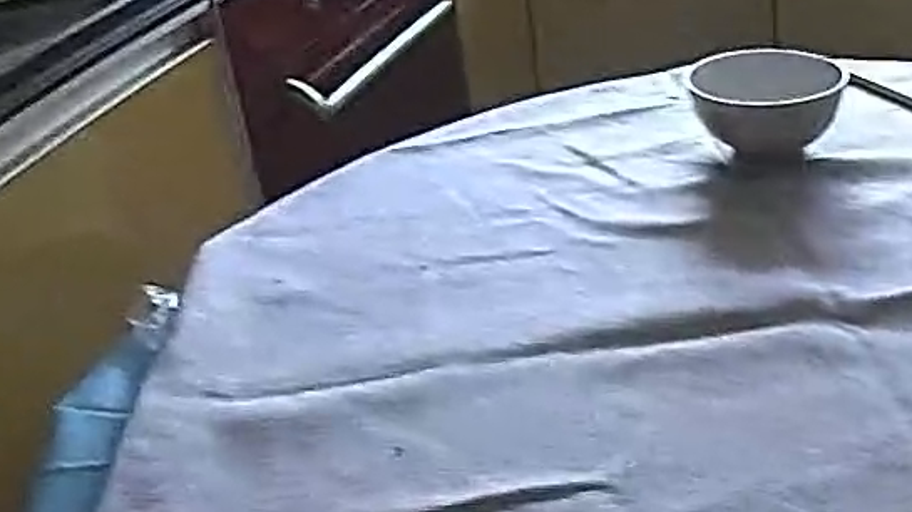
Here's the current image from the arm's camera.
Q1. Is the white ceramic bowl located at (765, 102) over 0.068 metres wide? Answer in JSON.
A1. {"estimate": true}

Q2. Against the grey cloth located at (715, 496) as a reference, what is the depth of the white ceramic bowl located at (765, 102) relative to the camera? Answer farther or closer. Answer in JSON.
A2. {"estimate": "farther"}

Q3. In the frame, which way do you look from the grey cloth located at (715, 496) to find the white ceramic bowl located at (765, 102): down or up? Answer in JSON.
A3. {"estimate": "up"}

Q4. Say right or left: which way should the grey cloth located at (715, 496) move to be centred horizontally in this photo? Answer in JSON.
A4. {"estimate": "left"}

